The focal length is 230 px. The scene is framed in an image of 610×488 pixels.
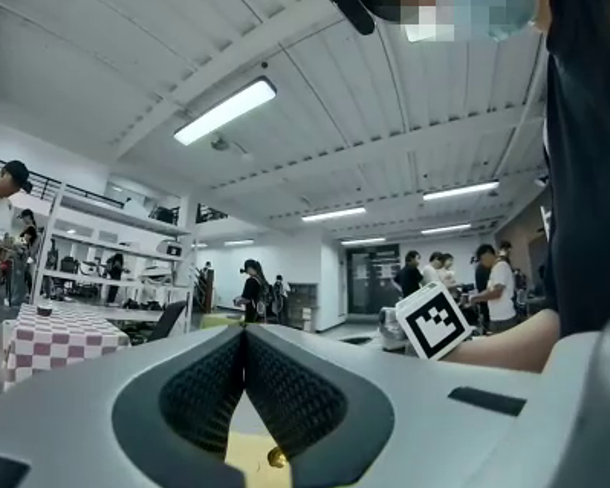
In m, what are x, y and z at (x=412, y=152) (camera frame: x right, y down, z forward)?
(1.632, -1.299, 3.271)

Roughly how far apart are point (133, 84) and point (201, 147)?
1.331 metres

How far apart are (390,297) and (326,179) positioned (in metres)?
4.098

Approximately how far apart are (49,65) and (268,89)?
2.277 metres

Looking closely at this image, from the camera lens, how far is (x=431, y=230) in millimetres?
5818

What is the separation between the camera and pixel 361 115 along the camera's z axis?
2.497 m

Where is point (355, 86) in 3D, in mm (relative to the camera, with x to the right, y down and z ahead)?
(578, -1536, 2048)

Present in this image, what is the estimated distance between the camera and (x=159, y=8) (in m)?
0.943

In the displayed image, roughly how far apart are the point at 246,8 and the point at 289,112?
1.262 m

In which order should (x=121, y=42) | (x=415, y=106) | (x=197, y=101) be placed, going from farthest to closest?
(x=415, y=106) > (x=197, y=101) > (x=121, y=42)

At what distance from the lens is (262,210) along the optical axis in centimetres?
543.0

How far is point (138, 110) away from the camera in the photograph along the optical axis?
75.80 inches

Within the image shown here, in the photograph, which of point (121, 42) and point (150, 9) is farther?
point (121, 42)

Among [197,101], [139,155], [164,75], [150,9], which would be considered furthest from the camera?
[139,155]

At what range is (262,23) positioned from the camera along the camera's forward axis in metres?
1.288

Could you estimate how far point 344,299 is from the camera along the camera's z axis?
22.662ft

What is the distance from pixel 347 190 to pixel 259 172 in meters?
1.809

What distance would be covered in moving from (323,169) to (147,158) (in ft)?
9.230

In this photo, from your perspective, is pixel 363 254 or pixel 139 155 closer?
pixel 139 155

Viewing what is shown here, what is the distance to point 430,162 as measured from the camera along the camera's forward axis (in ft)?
11.659

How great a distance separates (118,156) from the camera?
2.389 metres

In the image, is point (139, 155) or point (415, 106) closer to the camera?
point (415, 106)

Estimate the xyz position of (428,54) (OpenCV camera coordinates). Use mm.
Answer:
(1225, -1619, 1656)
